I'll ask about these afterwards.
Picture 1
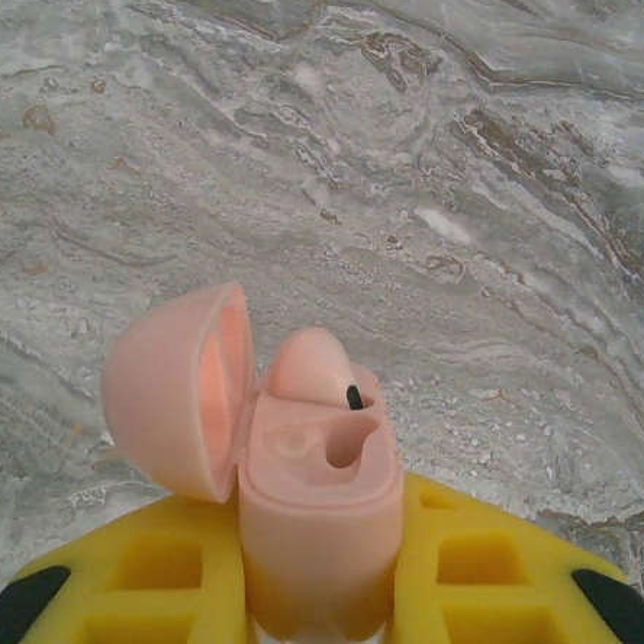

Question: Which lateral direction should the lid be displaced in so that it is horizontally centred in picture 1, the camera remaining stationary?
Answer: Right.

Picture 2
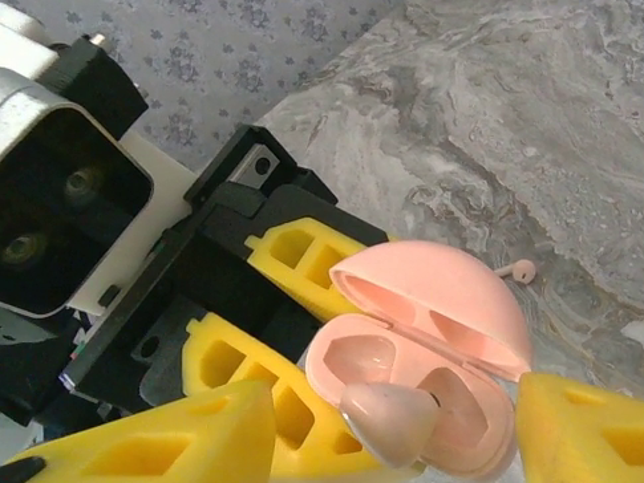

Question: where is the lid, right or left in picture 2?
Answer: Right.

